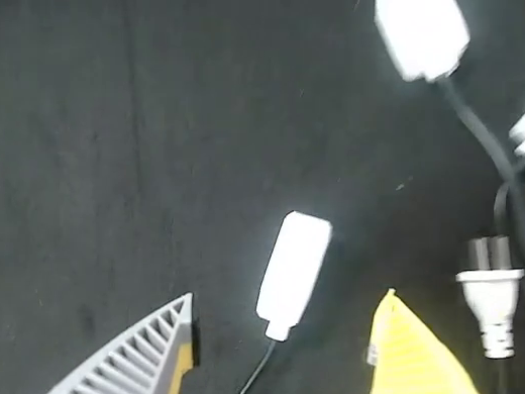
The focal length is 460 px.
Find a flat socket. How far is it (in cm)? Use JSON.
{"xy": [295, 267], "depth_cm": 19.9}
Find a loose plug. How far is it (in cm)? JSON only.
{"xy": [492, 292], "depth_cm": 20.3}
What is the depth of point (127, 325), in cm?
23.8
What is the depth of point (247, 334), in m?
0.225
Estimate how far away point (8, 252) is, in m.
0.262
